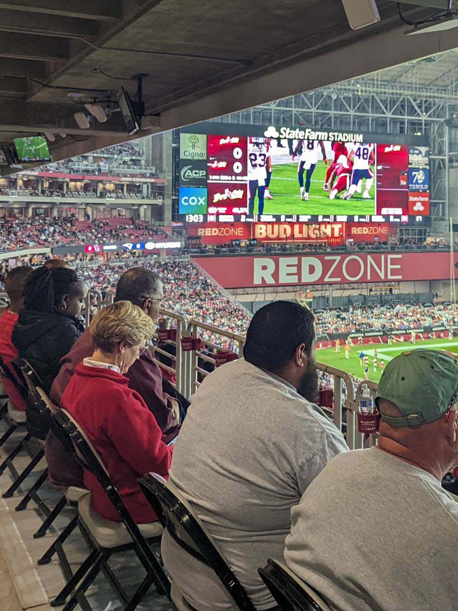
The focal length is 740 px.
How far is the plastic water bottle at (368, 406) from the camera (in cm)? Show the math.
Endpoints: (364, 383), (368, 435)
Actual size: about 19.7 cm
Size in the image = sqrt((368 - 364)^2 + (435 - 383)^2) = 52 px
Distance = focal length * actual size / size in the image = 740 * 19.7 / 52 = 280.3 cm
